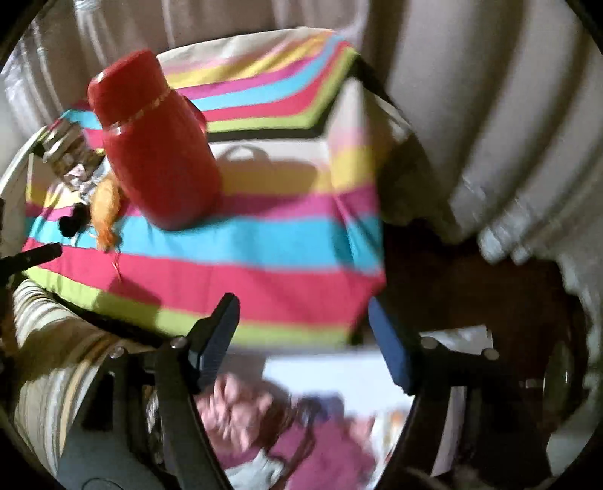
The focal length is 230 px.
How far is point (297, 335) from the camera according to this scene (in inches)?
8.78

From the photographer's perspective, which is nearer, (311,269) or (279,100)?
(311,269)

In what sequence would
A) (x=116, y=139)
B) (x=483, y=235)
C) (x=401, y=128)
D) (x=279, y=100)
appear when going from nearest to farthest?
1. (x=116, y=139)
2. (x=401, y=128)
3. (x=279, y=100)
4. (x=483, y=235)

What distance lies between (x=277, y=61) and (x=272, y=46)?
4.4cm

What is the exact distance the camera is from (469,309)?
77.4 cm

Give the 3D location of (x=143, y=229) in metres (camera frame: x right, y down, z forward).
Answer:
(-0.250, -0.009, 0.297)

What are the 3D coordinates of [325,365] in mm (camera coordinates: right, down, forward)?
(24, 148, 234)

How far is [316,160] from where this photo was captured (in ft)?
1.148

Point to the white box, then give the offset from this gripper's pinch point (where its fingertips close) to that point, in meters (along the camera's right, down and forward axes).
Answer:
(339,377), offset (0.038, 0.124, 0.095)

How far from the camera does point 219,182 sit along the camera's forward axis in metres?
0.303

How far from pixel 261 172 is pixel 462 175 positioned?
23.81 inches

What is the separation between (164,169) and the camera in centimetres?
21.5

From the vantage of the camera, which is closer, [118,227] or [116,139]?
[116,139]

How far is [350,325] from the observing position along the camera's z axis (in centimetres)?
22.7

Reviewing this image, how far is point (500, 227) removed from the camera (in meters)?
0.659

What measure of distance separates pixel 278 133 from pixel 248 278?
28.0cm

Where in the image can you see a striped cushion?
(42, 358)

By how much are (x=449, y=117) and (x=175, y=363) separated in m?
0.604

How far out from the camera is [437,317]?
2.551 feet
